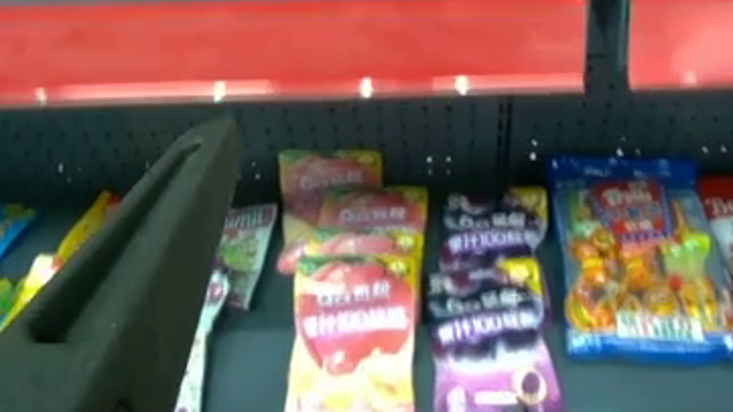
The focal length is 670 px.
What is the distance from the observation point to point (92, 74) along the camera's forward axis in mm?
289

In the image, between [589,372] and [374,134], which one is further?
[374,134]

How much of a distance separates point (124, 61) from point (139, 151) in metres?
0.49

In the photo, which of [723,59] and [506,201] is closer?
[723,59]

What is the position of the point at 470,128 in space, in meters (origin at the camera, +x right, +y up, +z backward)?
(0.113, 0.082, -0.701)

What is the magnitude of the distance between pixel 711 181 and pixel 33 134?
74.4 centimetres

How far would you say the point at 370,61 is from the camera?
26.7 centimetres

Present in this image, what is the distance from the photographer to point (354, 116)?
0.70 metres

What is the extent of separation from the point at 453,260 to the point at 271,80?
42.2cm

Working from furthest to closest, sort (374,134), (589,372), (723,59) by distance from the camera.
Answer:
(374,134), (589,372), (723,59)

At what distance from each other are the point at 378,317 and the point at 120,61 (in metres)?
0.38

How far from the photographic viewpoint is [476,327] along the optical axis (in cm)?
60.7

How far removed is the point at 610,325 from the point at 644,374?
2.07 inches

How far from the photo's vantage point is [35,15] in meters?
0.28

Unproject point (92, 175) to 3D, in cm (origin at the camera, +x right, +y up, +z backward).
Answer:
(-30.2, 3.5, -78.2)

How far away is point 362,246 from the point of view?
0.67 metres

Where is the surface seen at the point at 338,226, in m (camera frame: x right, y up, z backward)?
(-0.027, -0.022, -0.708)

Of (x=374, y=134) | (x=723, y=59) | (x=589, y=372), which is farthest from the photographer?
(x=374, y=134)

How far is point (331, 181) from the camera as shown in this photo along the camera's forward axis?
2.469 ft

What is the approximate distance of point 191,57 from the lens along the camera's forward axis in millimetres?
278

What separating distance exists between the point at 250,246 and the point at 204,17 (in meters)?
0.46

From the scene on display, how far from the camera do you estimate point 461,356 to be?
0.59m

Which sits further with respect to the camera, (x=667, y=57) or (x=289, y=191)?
(x=289, y=191)
